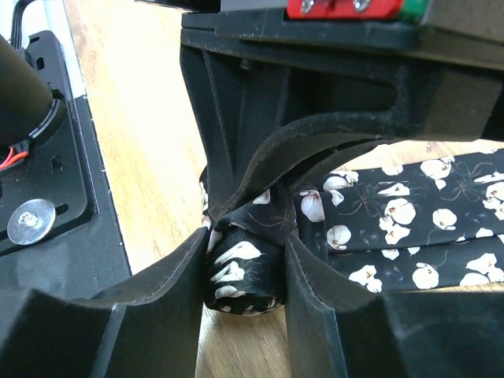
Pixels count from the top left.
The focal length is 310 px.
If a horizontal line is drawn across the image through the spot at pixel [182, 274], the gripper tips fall above it.
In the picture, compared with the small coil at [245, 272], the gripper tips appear higher.
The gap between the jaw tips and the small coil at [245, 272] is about 3.8 centimeters.
